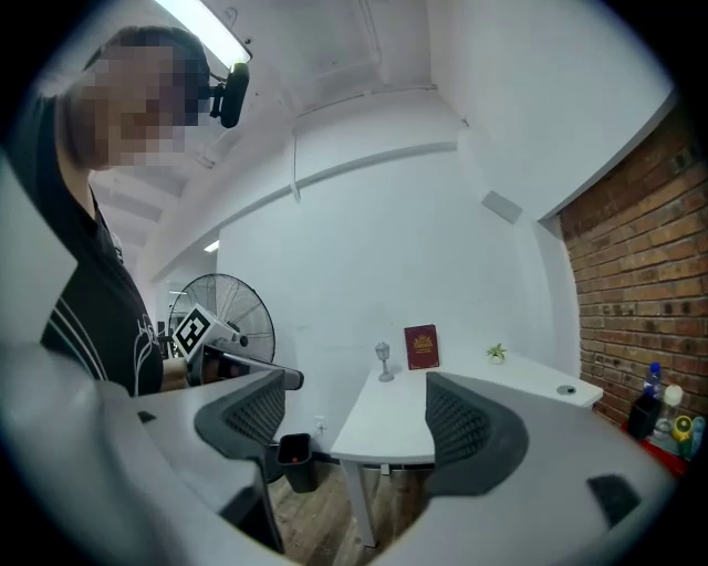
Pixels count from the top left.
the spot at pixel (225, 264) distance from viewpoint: 1346 millimetres.
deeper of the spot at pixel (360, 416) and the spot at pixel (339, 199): The spot at pixel (339, 199).
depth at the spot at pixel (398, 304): 894 millimetres.
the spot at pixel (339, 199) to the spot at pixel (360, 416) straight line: 1210 millimetres.
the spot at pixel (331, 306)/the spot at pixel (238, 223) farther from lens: The spot at pixel (238, 223).
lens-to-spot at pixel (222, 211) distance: 1397 millimetres.
